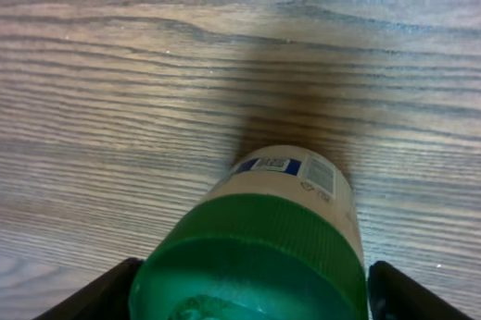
(1) If the end effector wanted to touch the green-lidded jar, how should it shift along each of its own axes, in meters? No need to be exact.
Solution: 0.00 left; 0.02 up; 0.02 back
